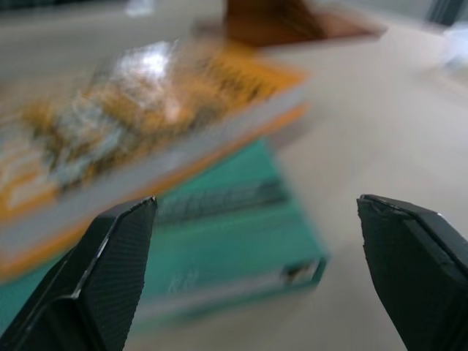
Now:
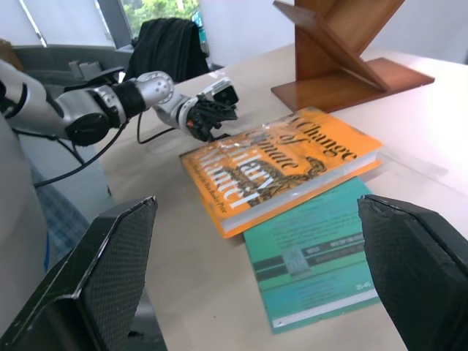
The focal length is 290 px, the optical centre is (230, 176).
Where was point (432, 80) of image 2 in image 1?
[383, 31]
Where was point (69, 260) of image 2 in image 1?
on the gripper
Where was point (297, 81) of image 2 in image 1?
[226, 17]
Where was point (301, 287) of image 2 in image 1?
hidden
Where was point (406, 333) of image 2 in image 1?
on the gripper
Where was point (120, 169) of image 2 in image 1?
out of view
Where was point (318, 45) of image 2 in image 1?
out of view
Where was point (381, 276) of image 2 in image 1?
on the gripper
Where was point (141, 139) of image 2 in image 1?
out of view
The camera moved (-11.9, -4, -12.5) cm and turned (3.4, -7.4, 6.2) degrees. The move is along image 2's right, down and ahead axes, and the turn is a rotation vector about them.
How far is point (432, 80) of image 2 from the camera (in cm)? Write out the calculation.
Match in image 1: (383, 31)
Lens distortion: small
Without the rotation = (383, 31) rotated by (-3.4, 7.4, -6.2) degrees = (412, 24)
Shift in y = 24 − 80 = -56 px
Pixels from centre = 24 − 176 = -152 px
Depth = (focal length × move down − pixels from centre × move ahead) ÷ shift = (290 × (-4) − (-152) × (-12.5)) ÷ (-56) = (-1160 − 1900) ÷ (-56) = -3060 ÷ (-56) = 54.6 cm
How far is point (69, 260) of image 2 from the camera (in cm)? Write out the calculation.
Match in image 1: it moves with the camera, so can't triangulate
Depth by eye ≈ 6.3 cm
